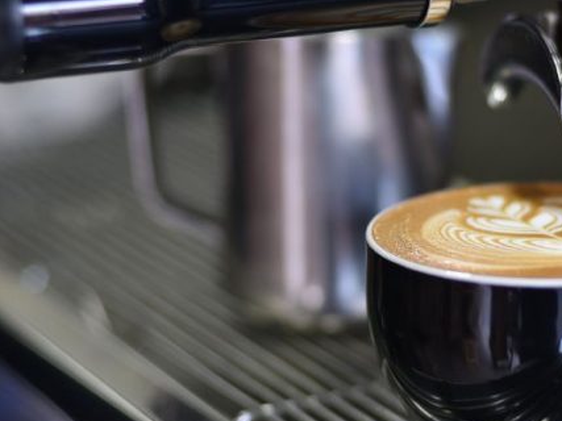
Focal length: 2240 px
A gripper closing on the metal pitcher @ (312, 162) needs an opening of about 9.2cm.
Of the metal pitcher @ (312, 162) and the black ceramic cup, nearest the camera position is the black ceramic cup.
